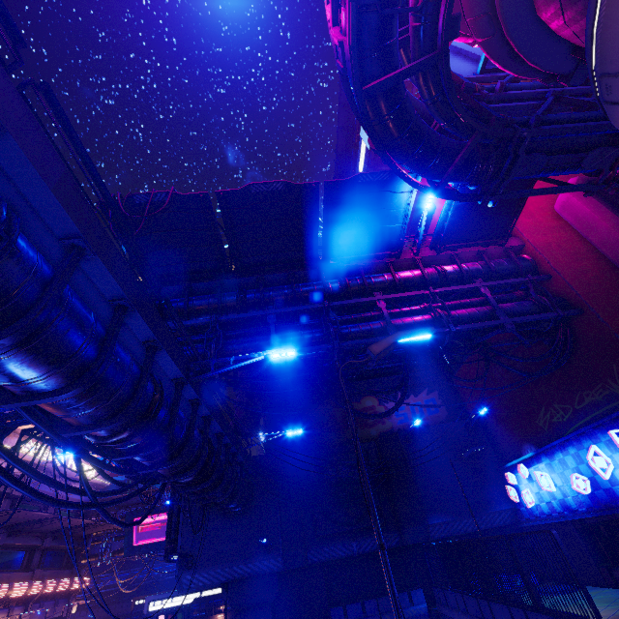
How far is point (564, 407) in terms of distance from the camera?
15273 millimetres

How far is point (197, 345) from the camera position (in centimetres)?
1328

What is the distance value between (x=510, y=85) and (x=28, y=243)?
15.2 meters

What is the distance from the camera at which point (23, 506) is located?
977 inches

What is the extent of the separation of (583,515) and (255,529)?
16521 millimetres

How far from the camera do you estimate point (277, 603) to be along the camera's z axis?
17.9 metres

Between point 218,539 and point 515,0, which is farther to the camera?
point 218,539

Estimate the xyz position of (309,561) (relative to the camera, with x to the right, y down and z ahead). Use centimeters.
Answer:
(3, 1531, 1881)

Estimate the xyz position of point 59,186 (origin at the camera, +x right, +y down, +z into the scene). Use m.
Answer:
(-3.68, -1.82, 4.56)

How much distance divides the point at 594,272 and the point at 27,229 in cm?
2041

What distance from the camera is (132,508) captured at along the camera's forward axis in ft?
116

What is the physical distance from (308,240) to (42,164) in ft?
36.0

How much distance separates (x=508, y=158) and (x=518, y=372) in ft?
27.8

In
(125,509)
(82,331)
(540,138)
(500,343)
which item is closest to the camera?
(82,331)

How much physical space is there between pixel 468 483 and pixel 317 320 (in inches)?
591

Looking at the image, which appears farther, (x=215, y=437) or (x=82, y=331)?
(x=215, y=437)

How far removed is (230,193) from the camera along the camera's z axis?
12.1 meters

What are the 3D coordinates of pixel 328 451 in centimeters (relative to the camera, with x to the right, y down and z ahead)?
(135, 1015, 2217)

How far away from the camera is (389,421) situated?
24.4m

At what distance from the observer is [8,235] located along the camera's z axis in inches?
153

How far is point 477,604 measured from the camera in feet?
39.6

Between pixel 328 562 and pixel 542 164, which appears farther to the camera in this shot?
pixel 328 562

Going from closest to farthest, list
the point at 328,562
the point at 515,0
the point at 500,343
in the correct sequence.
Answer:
the point at 515,0, the point at 500,343, the point at 328,562
